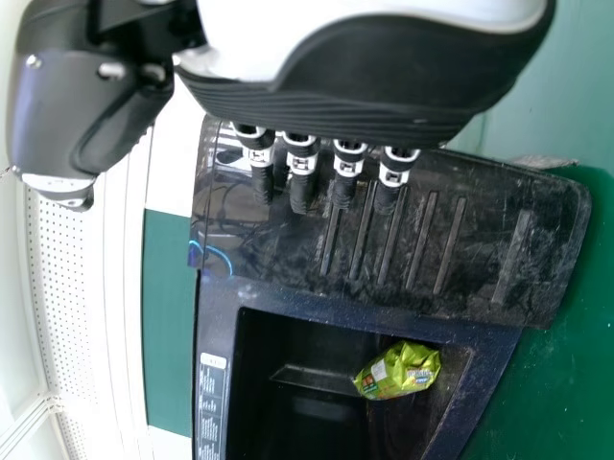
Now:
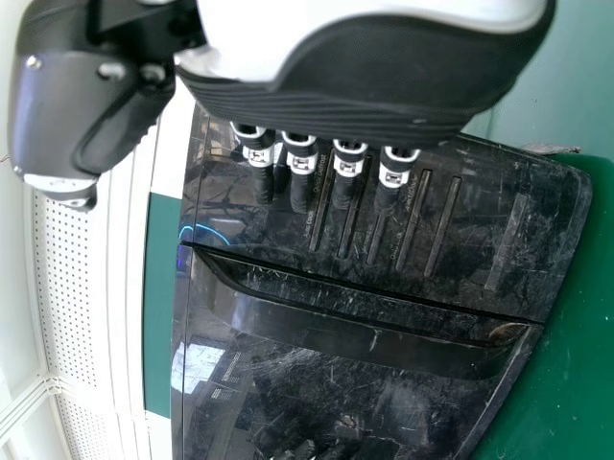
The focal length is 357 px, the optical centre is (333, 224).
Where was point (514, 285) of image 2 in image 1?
[520, 297]
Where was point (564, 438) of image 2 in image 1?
[572, 439]
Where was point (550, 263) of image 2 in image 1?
[553, 274]
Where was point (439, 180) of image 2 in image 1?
[446, 201]
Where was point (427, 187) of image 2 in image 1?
[434, 208]
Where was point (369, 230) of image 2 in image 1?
[379, 252]
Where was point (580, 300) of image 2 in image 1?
[583, 308]
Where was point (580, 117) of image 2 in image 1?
[577, 129]
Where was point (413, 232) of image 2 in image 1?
[422, 252]
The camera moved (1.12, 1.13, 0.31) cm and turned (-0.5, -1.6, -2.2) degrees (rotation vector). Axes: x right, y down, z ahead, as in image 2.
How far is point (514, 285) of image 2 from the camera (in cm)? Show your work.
Match in image 1: (520, 297)
Lens distortion: too large to triangulate
Depth ≈ 19.0 cm
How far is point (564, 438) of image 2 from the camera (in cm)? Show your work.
Match in image 1: (572, 439)
Lens distortion: too large to triangulate
Depth ≈ 15.2 cm
